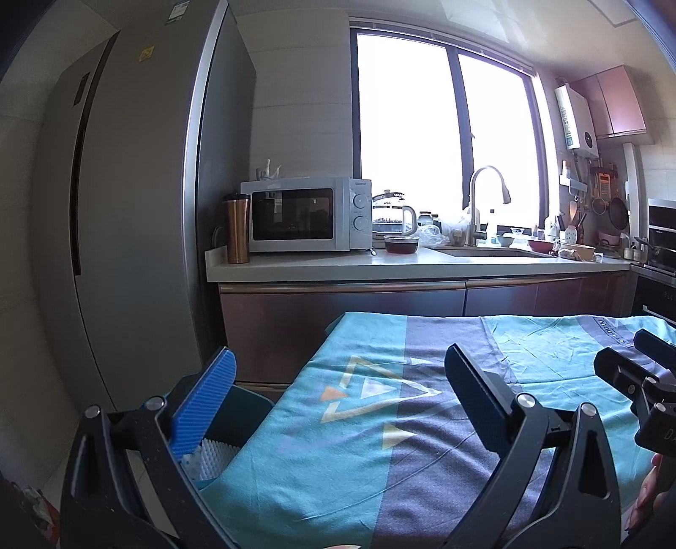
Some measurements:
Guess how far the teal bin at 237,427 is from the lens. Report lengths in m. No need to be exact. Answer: about 0.36 metres
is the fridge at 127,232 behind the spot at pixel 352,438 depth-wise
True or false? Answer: true
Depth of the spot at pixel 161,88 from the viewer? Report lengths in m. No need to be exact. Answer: about 0.45 metres
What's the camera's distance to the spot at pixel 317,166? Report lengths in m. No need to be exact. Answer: about 1.16 metres
